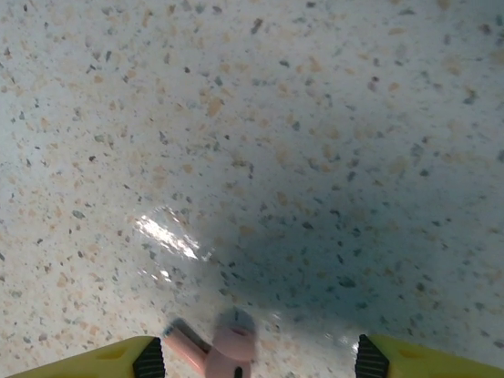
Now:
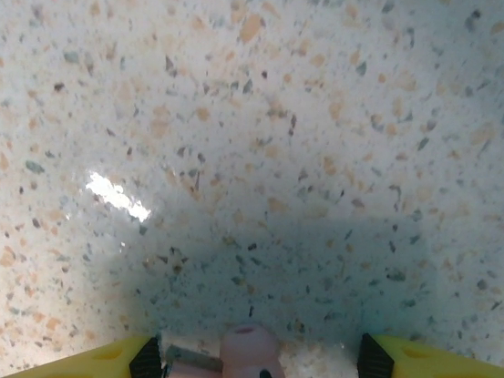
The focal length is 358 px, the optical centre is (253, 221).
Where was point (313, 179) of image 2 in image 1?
[271, 209]
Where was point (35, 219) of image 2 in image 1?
[79, 251]
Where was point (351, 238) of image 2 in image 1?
[306, 253]
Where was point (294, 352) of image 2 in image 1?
[274, 349]
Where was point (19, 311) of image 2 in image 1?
[71, 321]
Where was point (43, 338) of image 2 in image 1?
[87, 342]
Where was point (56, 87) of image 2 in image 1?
[90, 159]
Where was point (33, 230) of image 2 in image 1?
[78, 260]
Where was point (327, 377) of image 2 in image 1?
[303, 371]
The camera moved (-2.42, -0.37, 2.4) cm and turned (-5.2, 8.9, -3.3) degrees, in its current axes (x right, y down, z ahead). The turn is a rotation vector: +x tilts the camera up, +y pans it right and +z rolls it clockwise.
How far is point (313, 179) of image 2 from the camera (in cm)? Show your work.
Match in image 1: (271, 209)
Lens distortion: small
Corrected for the turn = (271, 209) rotated by (5.2, -8.9, 3.3) degrees = (217, 176)
Shift in x = 217 - 313 = -96 px
Pixels from centre = 217 - 253 = -36 px
Depth = (focal length · move right - pixels from centre · move ahead) / shift = (358 · (-2.42) - (-36) · 2.4) / (-96) = (-866.36 - (-86.4)) / (-96) = -779.96 / (-96) = 8.1 cm
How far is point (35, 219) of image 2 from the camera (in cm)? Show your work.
Match in image 1: (79, 251)
Lens distortion: small
Corrected for the turn = (79, 251) rotated by (5.2, -8.9, 3.3) degrees = (4, 207)
Shift in x = 4 - 35 = -31 px
Pixels from centre = 4 - 253 = -249 px
Depth = (focal length · move right - pixels from centre · move ahead) / shift = (358 · (-2.42) - (-249) · 2.4) / (-31) = (-866.36 - (-597.6)) / (-31) = -268.76 / (-31) = 8.7 cm
